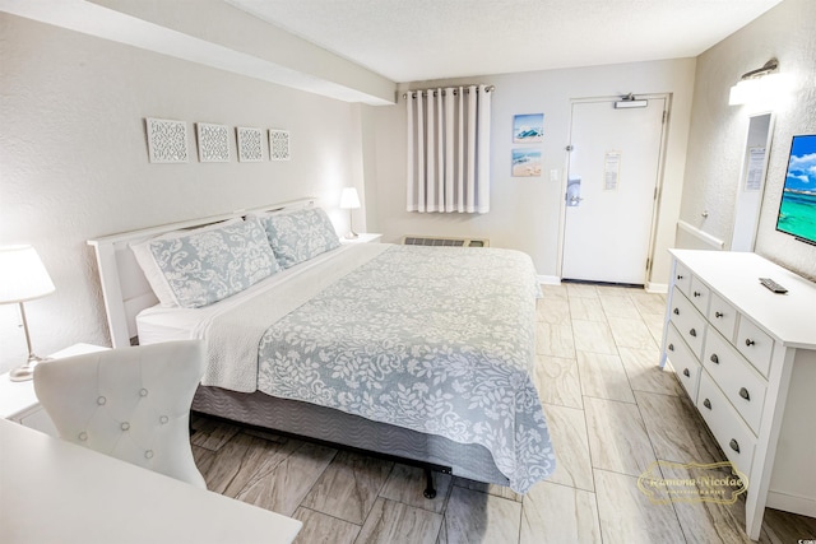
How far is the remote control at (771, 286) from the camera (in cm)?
198.7
